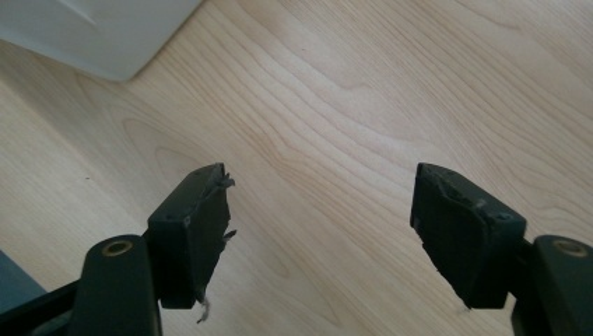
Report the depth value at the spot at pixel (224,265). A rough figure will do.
207 mm
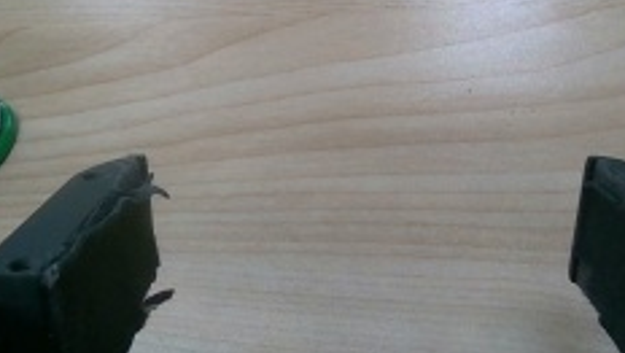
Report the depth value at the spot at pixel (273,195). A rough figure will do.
141 mm
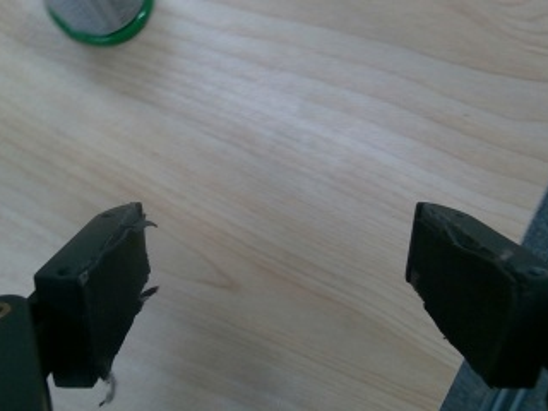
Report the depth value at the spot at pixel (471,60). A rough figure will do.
153 mm
